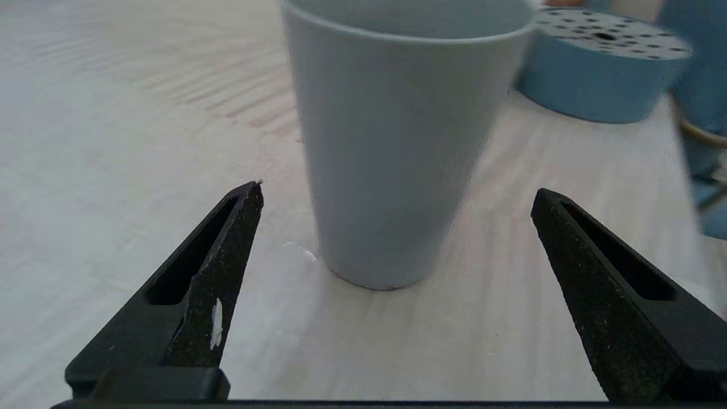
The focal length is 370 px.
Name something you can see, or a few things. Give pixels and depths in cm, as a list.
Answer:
- cup (397,141): 12.0 cm

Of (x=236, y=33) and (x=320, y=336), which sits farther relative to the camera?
(x=236, y=33)

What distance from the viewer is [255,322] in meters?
0.169

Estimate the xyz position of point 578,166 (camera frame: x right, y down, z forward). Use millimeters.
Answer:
(154, -30, 268)

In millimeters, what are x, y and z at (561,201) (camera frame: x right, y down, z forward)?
(63, -2, 118)

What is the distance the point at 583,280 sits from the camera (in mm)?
98

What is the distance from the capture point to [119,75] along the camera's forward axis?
36.5 centimetres

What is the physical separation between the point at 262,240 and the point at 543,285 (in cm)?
15.1

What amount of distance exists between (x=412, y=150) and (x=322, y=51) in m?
0.041

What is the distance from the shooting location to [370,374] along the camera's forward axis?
15.4cm

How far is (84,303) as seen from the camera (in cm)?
17.4

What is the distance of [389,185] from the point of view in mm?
134

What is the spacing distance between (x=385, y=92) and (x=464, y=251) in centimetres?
12.3

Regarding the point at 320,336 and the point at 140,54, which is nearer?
the point at 320,336

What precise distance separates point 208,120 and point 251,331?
0.203 m

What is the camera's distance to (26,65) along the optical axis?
378mm

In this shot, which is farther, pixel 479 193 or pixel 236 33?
pixel 236 33

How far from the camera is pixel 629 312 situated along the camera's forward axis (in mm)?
79
